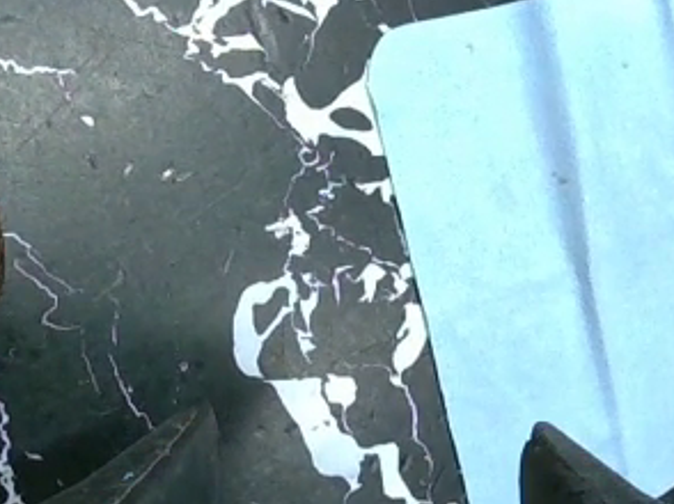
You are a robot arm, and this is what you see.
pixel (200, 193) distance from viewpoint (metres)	0.185
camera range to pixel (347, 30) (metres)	0.200
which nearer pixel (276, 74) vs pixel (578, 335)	pixel (276, 74)
